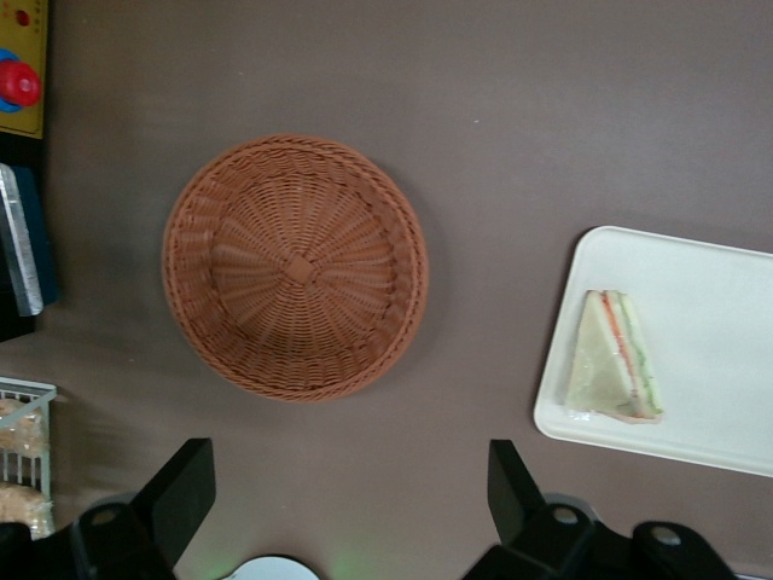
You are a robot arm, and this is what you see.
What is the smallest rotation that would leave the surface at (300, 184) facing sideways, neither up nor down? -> around 81 degrees
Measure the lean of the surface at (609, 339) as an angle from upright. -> around 85 degrees
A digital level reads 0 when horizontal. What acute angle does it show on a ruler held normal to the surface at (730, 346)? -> around 90 degrees
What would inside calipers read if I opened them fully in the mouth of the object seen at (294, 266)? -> around 27.4cm
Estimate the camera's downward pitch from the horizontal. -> around 78 degrees
